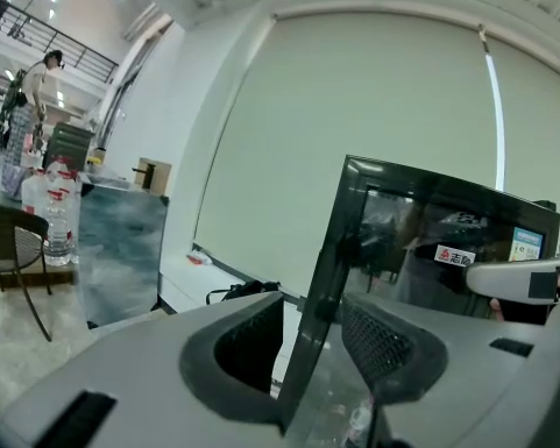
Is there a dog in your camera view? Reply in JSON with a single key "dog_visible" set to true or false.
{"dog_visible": false}
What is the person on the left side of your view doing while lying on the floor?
They aren't lying down; they're upright.
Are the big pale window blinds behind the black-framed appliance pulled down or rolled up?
The blinds are pulled down.
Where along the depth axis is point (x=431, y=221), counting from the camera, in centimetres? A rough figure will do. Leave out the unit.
18
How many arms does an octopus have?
An octopus has eight arms.
